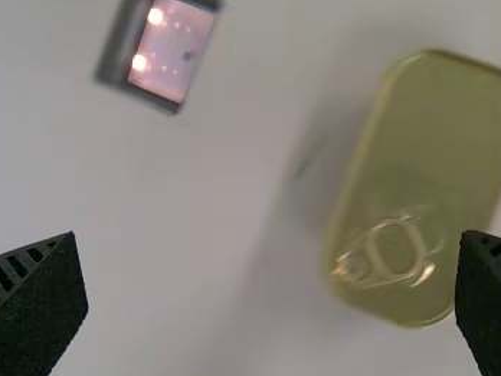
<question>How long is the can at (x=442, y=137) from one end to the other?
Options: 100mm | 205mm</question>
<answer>100mm</answer>
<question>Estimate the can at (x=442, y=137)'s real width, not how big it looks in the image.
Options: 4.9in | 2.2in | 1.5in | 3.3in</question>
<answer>2.2in</answer>
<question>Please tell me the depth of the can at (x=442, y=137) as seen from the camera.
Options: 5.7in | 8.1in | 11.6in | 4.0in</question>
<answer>8.1in</answer>
